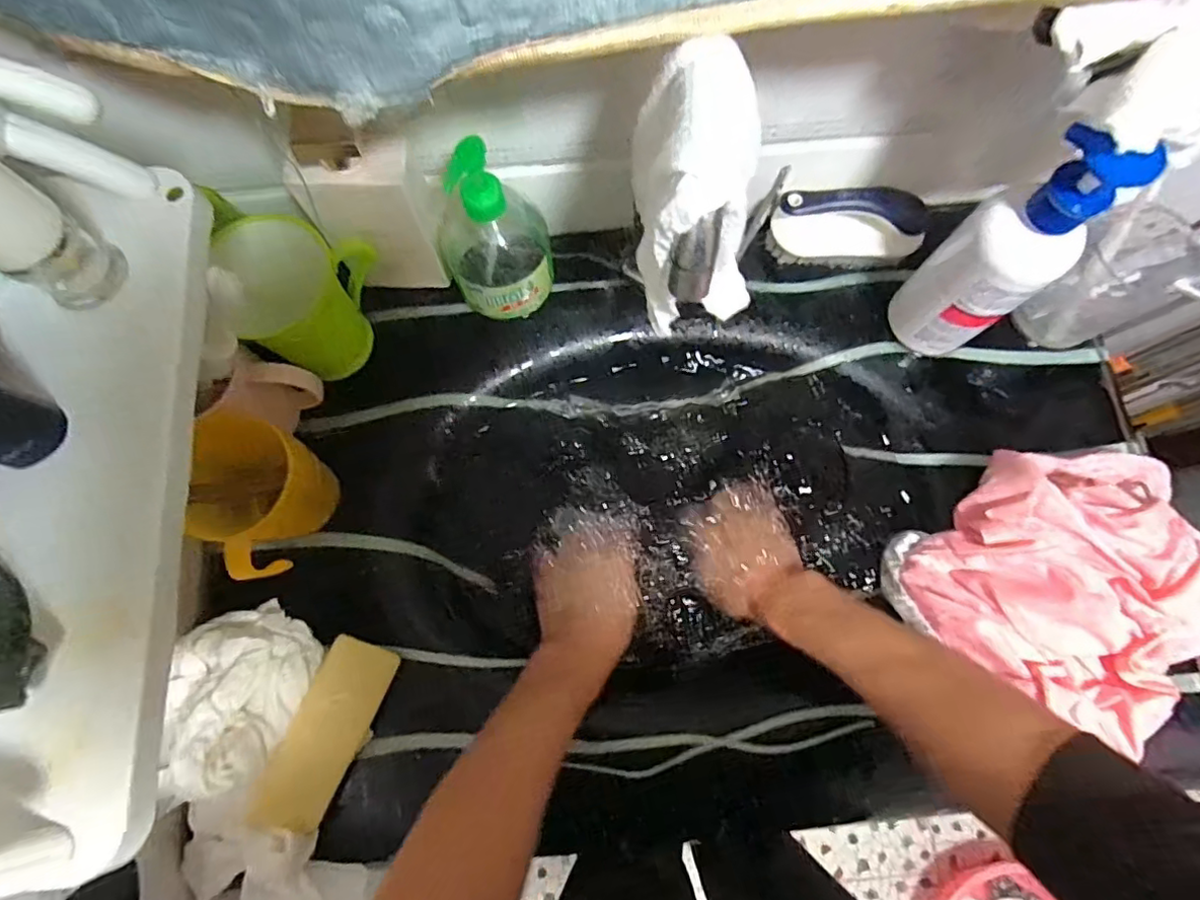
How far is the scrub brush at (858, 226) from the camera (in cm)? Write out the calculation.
Opposite edges: (768, 226), (929, 226)
Actual size across the line of sight ~ 14.1 cm
Size in pixels = 929 - 768 = 161 px
Focal length ~ 590 px
Distance from the camera = focal length * actual size / size in pixels = 590 * 14.1 / 161 = 51.7 cm
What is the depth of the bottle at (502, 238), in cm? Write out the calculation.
Opposite edges: (450, 156), (541, 307)
Actual size across the line of sight ~ 14.0 cm
Size in pixels = sqrt((541 - 450)**2 + (307 - 156)**2) = 176 px
Distance from the camera = focal length * actual size / size in pixels = 590 * 14.0 / 176 = 46.9 cm
